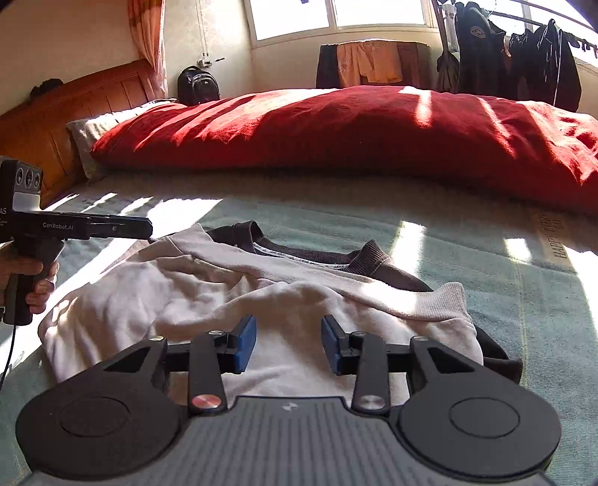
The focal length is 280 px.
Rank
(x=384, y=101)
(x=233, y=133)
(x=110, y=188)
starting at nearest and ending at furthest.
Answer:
(x=384, y=101)
(x=233, y=133)
(x=110, y=188)

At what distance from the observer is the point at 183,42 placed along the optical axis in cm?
147.4

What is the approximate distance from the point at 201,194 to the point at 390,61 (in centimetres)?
135.1

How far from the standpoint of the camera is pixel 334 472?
0.04m

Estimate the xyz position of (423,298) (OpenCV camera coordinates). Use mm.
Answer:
(96, 29, 184)

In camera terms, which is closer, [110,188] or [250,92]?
[110,188]

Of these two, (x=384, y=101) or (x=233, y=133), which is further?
(x=233, y=133)

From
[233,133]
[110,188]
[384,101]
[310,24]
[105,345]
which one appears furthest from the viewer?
[310,24]

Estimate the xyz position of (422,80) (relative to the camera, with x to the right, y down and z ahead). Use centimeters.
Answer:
(77.3, -103.4, 124.5)

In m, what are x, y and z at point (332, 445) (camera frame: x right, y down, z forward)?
(0.008, 0.036, 0.045)

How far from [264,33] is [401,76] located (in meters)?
1.53

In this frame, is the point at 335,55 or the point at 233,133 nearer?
the point at 233,133

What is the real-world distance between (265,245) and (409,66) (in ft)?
5.02

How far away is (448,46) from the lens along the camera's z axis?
1.08 metres

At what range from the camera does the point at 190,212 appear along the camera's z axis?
47.4cm

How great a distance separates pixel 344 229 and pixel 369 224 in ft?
0.11

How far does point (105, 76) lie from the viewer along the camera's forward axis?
1.05 m

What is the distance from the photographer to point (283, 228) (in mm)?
367

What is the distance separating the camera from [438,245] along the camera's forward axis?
293 mm

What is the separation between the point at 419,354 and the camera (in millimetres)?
76

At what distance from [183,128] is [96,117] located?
2.786ft

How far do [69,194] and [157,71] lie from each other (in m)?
0.99

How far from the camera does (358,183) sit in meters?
0.45
